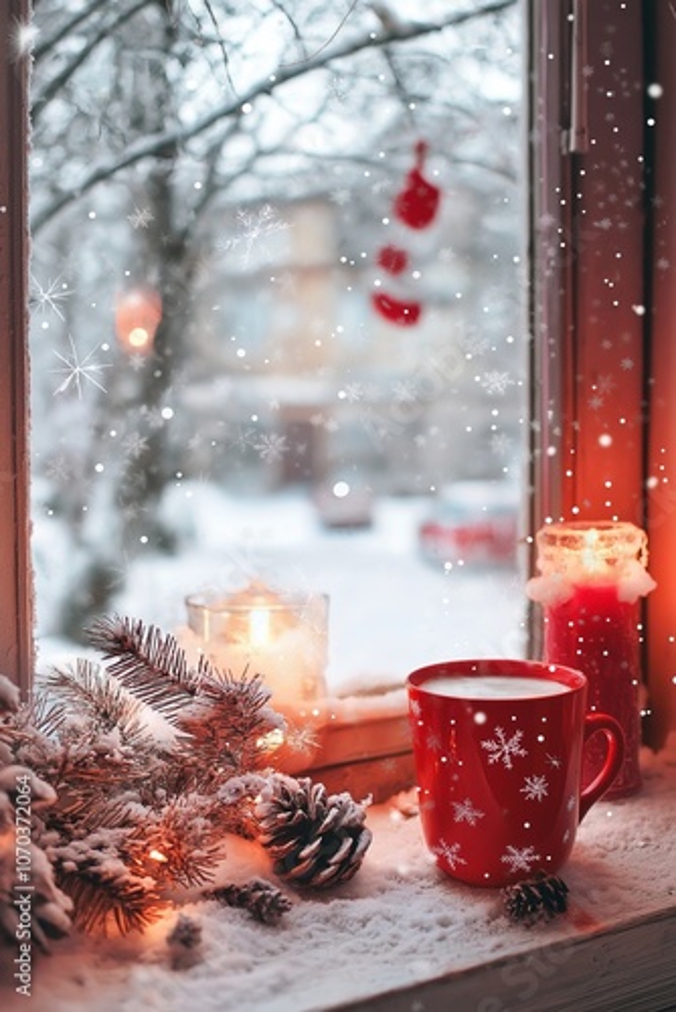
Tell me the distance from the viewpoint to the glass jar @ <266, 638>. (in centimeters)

It's roughly 100.4 centimeters from the lens.

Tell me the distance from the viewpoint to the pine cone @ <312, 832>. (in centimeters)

It's roughly 90.3 centimeters from the lens.

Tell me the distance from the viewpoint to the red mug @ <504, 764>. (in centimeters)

It's roughly 88.5 centimeters from the lens.

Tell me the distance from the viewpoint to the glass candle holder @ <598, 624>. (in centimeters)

It's roughly 101.8 centimeters from the lens.

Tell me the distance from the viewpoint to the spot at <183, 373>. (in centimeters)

It's roughly 101.6 centimeters from the lens.

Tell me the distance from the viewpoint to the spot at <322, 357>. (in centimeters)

It's roughly 103.7 centimeters from the lens.

